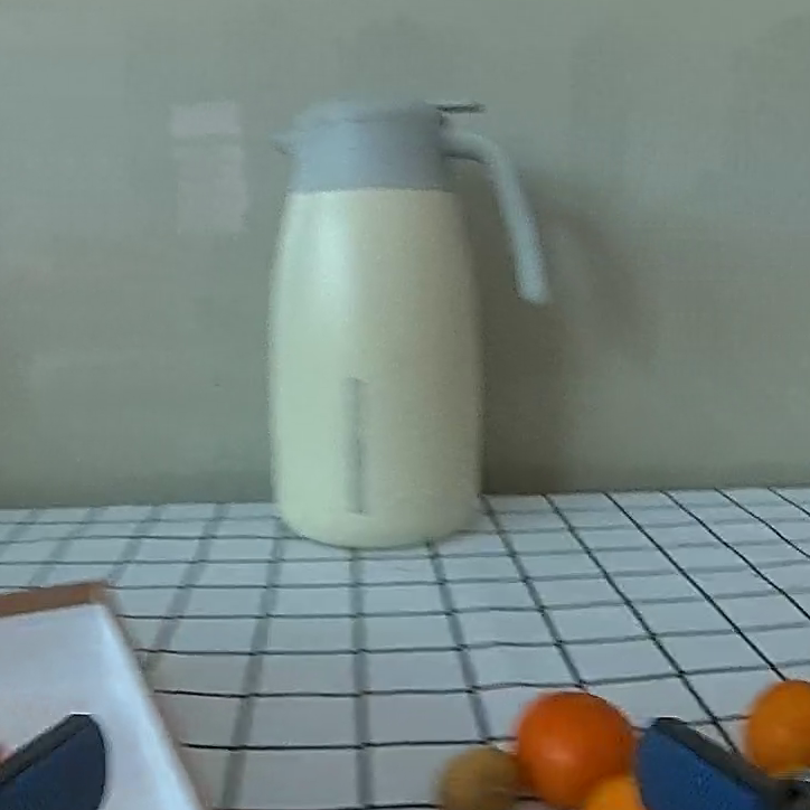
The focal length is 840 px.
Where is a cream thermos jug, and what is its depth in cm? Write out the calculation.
Location: (374, 333)
Edge pixels: (407, 104), (407, 546)
Span in the image = 546 - 104 = 442 px
Physical span ≈ 26.7 cm
Distance from the camera = focal length * physical span / span in the image = 840 * 26.7 / 442 = 50.7 cm
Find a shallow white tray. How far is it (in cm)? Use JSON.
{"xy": [140, 703], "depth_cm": 26.7}
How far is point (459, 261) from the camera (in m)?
0.491
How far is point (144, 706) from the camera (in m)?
0.260
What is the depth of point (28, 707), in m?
0.320
